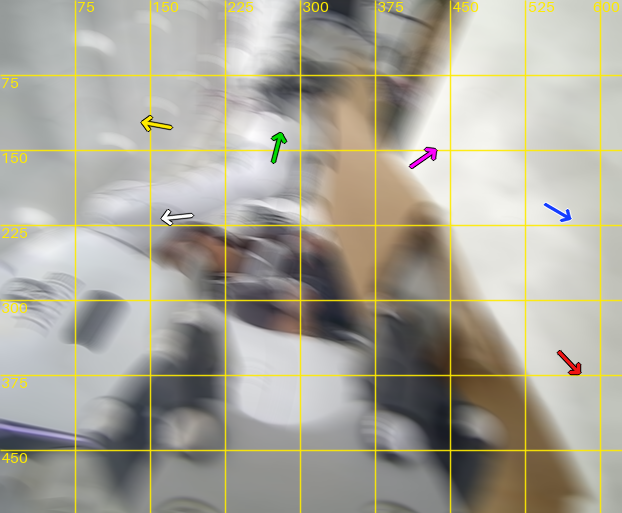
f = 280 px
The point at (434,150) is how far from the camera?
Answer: Approximately 0.469 meters.
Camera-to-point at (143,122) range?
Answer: Approximately 4.672 meters.
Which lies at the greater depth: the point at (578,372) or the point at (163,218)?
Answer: The point at (163,218).
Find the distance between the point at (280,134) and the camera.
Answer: Approximately 0.427 meters.
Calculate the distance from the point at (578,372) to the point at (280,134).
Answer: Approximately 0.446 meters.
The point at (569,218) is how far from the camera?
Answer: Approximately 0.223 meters.
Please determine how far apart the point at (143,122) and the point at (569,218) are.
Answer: Approximately 6.037 meters.
